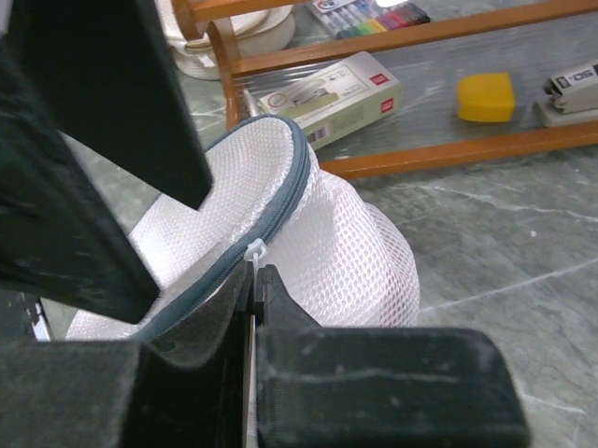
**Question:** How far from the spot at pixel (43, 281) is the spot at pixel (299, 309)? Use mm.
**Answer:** About 60 millimeters.

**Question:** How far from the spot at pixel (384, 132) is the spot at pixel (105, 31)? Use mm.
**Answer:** About 306 millimeters.

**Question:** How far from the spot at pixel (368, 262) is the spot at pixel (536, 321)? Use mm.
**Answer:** About 167 millimeters.

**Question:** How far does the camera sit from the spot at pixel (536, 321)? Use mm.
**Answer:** It's about 283 millimeters away.

